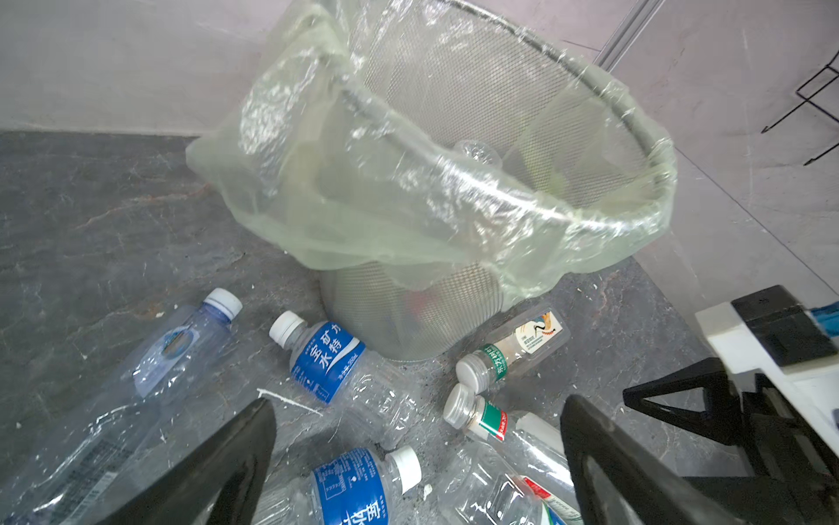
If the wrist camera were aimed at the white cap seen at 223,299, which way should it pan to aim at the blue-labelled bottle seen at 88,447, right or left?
left
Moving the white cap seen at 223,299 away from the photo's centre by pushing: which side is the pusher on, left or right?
right
